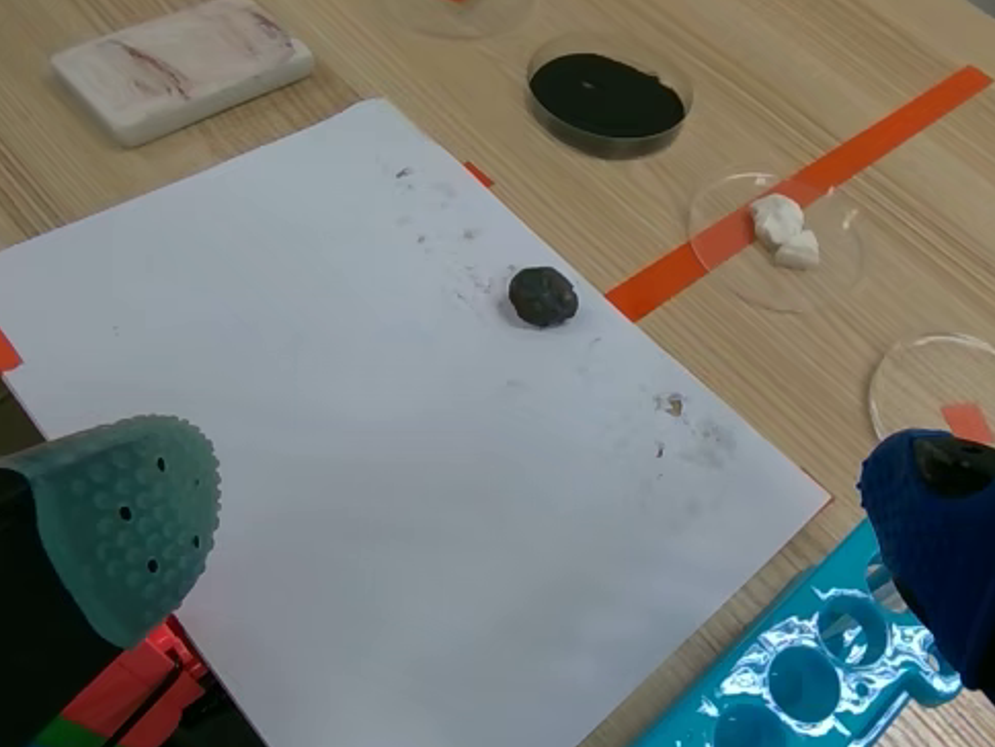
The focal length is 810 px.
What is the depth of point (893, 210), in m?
0.424
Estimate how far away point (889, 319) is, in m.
0.385
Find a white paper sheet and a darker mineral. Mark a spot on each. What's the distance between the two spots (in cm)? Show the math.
White paper sheet: pixel (485, 522), depth ≈ 30.3 cm
Darker mineral: pixel (544, 298), depth ≈ 34.1 cm
Difference across the image ≈ 9.3 cm
Depth difference = 34.1 − 30.3 = 3.8 cm
Distance = √(difference across the image² + depth difference²) = √(9.3² + 3.8²) = 10.0 cm
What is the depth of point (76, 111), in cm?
37.3
